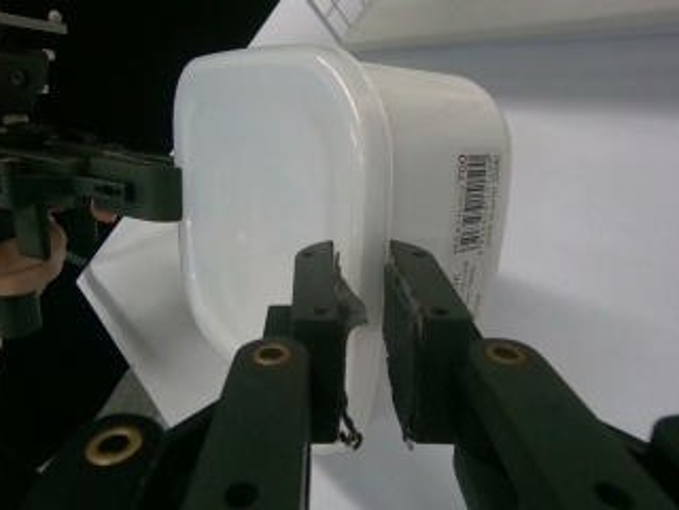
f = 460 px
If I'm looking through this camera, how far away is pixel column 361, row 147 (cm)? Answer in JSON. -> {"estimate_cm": 10.0}
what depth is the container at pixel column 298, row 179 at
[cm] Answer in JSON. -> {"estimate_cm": 13.2}
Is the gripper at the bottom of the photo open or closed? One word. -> Open
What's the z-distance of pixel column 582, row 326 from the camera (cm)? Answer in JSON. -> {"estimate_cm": 18.3}
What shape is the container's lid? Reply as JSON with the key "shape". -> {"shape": "rounded rectangle"}
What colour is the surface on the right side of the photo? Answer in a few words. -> Plain white
